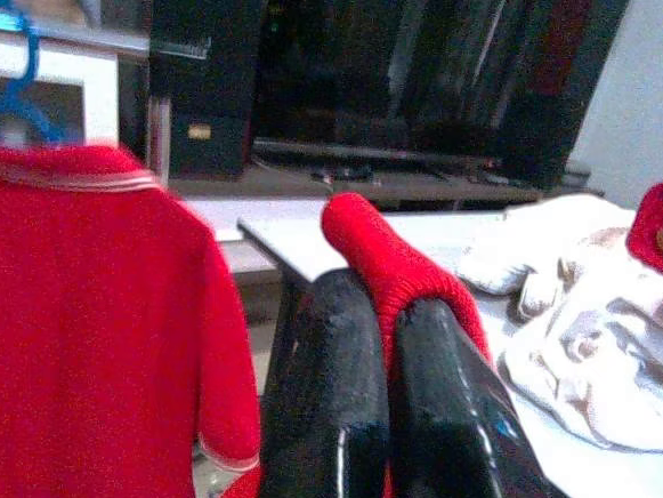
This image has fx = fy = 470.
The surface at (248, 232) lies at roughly 22 inches from the camera.
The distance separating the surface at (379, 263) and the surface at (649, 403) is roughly 13 inches.
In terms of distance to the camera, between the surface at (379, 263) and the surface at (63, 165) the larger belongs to the surface at (63, 165).
